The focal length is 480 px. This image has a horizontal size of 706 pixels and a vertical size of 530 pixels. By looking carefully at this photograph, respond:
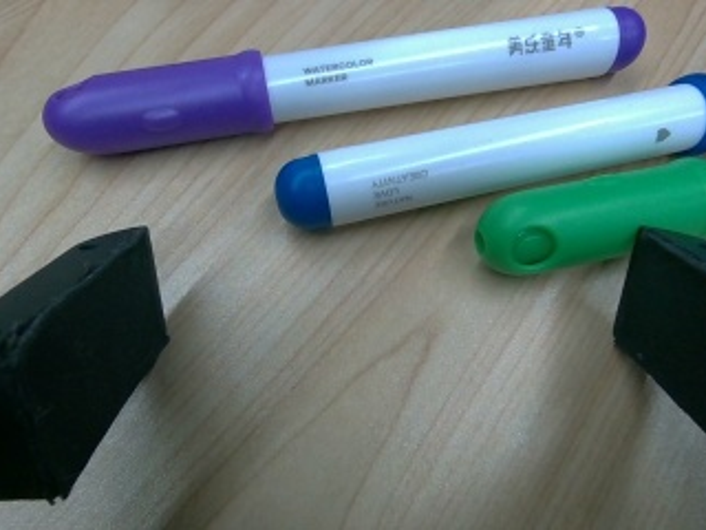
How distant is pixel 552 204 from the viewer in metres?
0.089

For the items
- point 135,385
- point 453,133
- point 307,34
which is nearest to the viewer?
point 135,385

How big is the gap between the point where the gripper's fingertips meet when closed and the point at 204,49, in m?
0.070

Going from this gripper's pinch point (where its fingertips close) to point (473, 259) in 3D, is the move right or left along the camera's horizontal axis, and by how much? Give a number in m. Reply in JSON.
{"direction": "right", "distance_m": 0.019}

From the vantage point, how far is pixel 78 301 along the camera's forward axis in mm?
64

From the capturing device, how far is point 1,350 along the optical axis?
52 millimetres

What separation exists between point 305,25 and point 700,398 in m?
0.120

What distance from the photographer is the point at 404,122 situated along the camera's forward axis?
11.5 centimetres

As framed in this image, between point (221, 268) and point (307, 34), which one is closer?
point (221, 268)

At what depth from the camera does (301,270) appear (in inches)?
4.00

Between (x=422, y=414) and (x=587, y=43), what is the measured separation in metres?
0.090

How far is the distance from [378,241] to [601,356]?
2.00 inches

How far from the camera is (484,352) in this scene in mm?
95

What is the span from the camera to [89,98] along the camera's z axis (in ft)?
0.328

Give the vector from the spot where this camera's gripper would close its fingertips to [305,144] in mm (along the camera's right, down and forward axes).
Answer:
(-17, -24, 5)

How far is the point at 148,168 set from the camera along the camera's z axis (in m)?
0.111

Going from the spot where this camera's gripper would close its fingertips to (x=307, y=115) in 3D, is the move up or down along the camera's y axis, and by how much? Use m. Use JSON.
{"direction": "up", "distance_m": 0.029}

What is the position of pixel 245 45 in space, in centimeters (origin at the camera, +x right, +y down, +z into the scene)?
(-2.8, -5.7, 12.4)

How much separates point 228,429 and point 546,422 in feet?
0.197

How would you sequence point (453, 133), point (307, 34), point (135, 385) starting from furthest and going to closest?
1. point (307, 34)
2. point (453, 133)
3. point (135, 385)

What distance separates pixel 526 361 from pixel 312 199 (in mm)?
53

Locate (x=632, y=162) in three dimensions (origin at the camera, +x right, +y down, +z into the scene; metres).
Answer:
(0.064, -0.024, 0.109)

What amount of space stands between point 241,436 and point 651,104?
0.106m

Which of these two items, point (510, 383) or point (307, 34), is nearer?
point (510, 383)

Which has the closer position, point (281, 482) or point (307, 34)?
point (281, 482)

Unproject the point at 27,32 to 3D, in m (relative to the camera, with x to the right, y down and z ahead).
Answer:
(-0.085, -0.061, 0.126)

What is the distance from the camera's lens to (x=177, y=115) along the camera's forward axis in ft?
0.332
